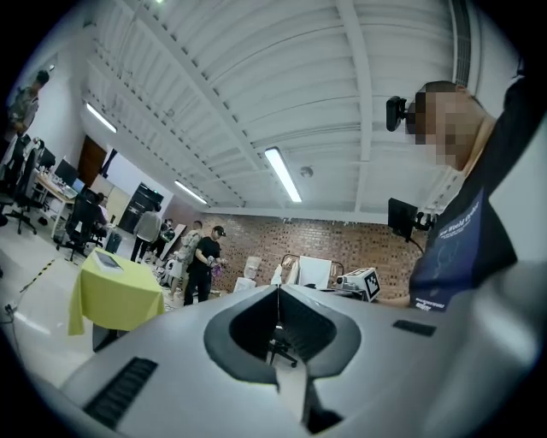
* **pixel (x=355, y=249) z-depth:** 2.2 m.
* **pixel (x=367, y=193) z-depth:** 2.2 m.
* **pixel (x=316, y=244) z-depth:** 2.6 m.
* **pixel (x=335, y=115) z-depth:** 1.2 m.
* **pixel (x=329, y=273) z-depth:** 1.8 m.
